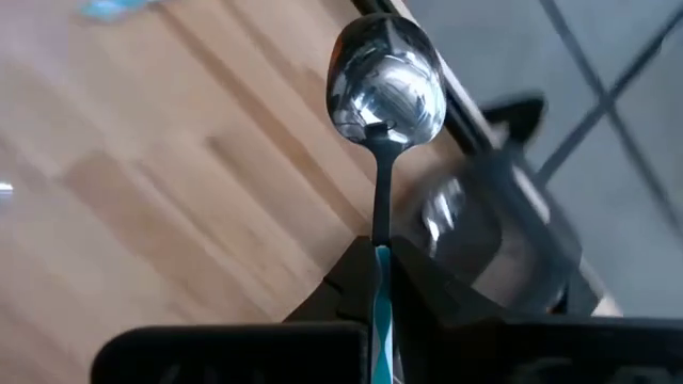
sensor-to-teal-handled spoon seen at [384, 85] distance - 100 millimetres.
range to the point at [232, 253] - 283 millimetres.
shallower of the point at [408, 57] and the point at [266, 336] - The point at [266, 336].
